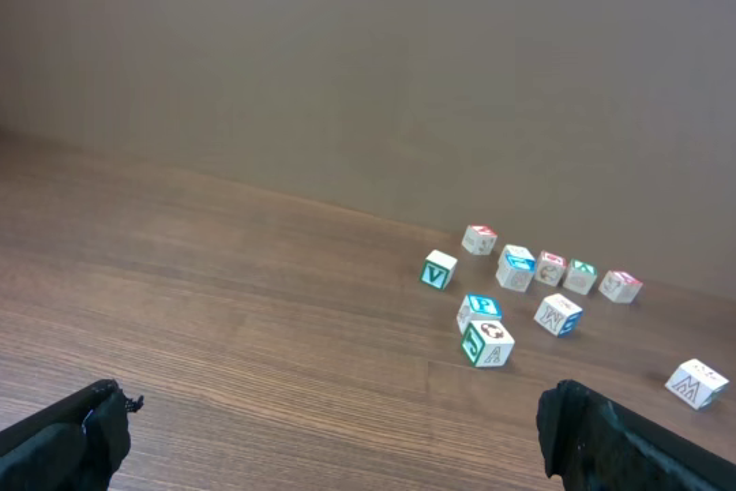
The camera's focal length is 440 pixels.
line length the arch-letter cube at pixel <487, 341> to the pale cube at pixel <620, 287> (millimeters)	284
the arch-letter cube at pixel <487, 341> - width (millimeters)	43
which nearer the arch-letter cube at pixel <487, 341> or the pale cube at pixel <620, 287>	arch-letter cube
